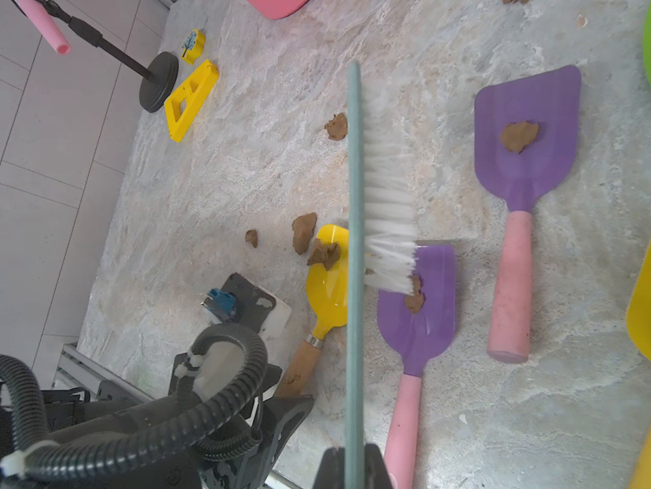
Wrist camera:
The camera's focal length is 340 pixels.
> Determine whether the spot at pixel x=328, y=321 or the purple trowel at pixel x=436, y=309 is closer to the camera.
purple trowel at pixel x=436, y=309
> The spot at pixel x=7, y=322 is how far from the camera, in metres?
0.647
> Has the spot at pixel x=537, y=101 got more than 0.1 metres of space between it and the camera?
Yes.
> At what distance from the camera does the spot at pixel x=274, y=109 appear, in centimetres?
47.3
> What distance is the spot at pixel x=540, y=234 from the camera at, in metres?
0.243
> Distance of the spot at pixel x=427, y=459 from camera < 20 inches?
Yes.
